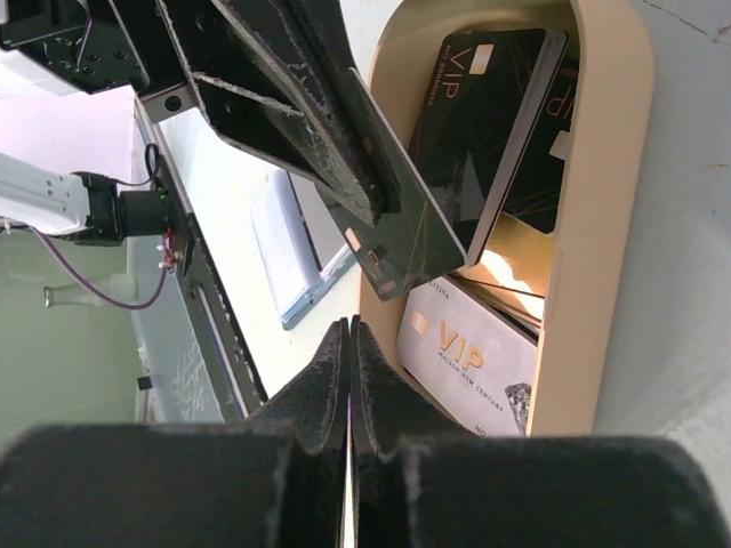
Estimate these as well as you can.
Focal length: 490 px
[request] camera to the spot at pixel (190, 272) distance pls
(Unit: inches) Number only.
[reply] 25.1
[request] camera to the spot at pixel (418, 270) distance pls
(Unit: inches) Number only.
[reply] 5.7
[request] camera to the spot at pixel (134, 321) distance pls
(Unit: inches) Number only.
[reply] 43.7
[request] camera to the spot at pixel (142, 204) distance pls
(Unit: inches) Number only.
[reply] 25.4
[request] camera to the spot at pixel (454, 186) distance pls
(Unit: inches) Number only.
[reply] 7.4
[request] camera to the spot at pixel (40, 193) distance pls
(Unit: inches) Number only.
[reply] 20.3
